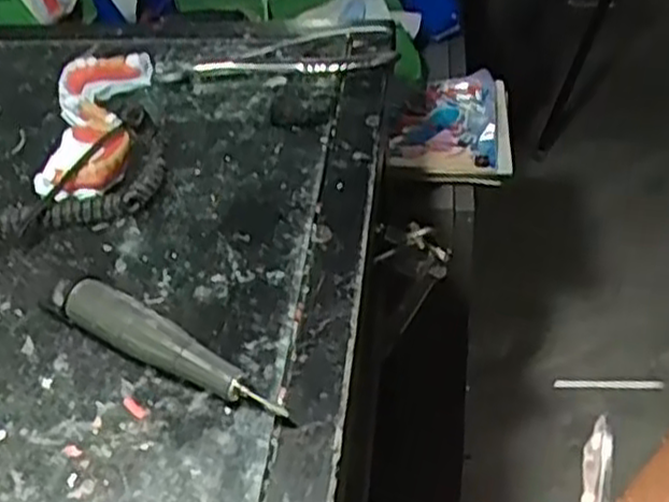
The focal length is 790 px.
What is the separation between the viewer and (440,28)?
0.915 metres

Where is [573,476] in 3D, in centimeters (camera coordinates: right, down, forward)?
(35.9, 33.9, 118.1)

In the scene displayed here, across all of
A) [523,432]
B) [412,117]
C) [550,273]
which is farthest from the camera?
[550,273]

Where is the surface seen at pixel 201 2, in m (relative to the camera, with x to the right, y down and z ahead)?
(-0.150, -0.281, 0.905)

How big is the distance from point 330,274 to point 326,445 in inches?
4.51

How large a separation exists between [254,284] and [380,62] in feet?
0.765

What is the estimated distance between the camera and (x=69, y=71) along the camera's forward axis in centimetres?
59.6

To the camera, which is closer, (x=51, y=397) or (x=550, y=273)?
(x=51, y=397)

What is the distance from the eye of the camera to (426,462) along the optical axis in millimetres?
1034

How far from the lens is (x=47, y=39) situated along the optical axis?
2.255 feet

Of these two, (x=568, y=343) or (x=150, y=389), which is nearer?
(x=150, y=389)

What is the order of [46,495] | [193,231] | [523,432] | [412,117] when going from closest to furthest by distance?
1. [46,495]
2. [193,231]
3. [412,117]
4. [523,432]

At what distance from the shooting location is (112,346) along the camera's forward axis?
0.433 metres

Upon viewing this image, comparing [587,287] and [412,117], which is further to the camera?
[587,287]

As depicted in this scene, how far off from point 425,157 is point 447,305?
187 mm

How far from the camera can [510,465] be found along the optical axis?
1.176 meters

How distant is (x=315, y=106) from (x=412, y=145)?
0.652 ft

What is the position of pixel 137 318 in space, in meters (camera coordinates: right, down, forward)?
(-0.104, 0.036, 0.422)

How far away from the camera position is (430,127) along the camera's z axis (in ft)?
2.615

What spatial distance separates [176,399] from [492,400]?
892 millimetres

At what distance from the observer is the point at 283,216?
50.6cm

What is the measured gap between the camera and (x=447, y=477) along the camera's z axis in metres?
1.059

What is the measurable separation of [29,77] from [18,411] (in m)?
0.328
